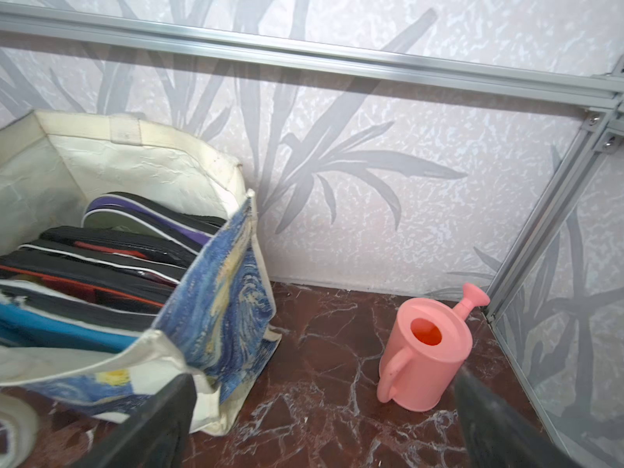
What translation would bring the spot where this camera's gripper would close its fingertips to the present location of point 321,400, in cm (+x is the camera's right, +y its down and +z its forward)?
(0.9, 17.2, 28.1)

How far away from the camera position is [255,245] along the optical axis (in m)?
0.296

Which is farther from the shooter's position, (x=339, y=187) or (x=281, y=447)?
(x=339, y=187)

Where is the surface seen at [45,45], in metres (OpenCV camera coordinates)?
(-0.391, -0.259, 0.402)

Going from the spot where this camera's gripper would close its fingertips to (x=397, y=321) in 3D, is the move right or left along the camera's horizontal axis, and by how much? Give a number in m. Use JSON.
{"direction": "right", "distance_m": 0.111}

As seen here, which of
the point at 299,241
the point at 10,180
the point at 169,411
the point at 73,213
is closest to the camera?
the point at 169,411

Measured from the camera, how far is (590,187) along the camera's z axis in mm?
385

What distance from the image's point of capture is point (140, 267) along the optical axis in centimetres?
31.5

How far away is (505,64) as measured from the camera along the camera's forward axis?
358 millimetres

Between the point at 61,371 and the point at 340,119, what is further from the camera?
the point at 340,119

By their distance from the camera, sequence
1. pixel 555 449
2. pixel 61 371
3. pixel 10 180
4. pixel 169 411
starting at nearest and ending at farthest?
1. pixel 555 449
2. pixel 169 411
3. pixel 61 371
4. pixel 10 180

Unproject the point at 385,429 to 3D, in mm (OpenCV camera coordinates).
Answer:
(101, 247, 351)

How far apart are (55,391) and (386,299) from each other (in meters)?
0.484

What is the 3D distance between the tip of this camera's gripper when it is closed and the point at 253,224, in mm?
205

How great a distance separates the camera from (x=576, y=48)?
0.338m

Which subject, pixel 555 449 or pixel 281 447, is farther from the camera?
pixel 281 447

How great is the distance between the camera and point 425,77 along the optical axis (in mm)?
347

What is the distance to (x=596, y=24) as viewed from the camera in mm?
324

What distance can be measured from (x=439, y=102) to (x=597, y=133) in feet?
0.731

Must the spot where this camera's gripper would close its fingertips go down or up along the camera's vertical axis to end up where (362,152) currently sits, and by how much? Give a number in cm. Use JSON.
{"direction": "up", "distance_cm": 18.1}

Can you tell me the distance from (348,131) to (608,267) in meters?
0.420

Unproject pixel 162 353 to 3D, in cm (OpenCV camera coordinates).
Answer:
(-10.4, 7.8, 18.7)

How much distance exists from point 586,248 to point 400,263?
29.0cm

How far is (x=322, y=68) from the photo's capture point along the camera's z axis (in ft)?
1.159

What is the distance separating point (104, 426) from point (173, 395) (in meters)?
0.370

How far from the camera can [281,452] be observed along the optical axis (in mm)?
326

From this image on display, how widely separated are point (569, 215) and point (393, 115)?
33.0cm
